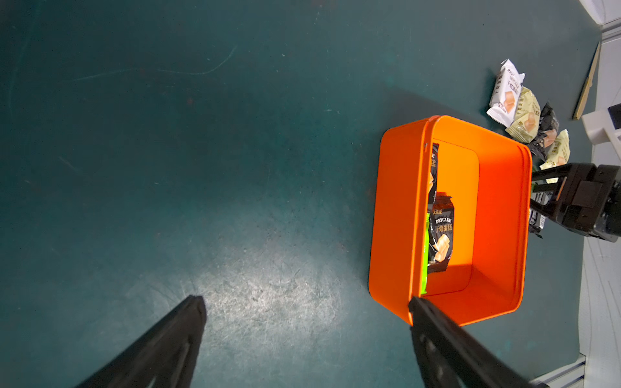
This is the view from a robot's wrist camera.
Prompt: Report fingertip-to-white cookie packet at pixel (507, 88) range.
Response: 40.2 cm

Prompt: Still short of the orange storage box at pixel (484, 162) after the jaws advance 10 cm straight ahead? True or false?
Response: True

Prompt: Sideways distance, fingertips to the orange storage box?
Response: Right by 23.9 cm

